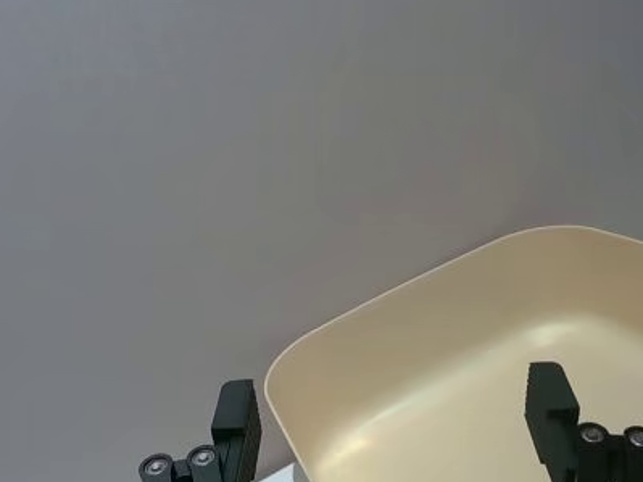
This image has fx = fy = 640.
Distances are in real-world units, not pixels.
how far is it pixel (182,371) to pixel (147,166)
~12 centimeters
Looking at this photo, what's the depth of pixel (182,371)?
Maybe 38 centimeters.
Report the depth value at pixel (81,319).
Around 35 centimeters.
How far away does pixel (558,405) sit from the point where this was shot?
It's roughly 16 centimeters from the lens.
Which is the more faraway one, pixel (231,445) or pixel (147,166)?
Probably pixel (147,166).
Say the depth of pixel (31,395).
Estimated at 34 centimeters.
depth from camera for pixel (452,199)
Roughly 43 centimeters from the viewpoint.
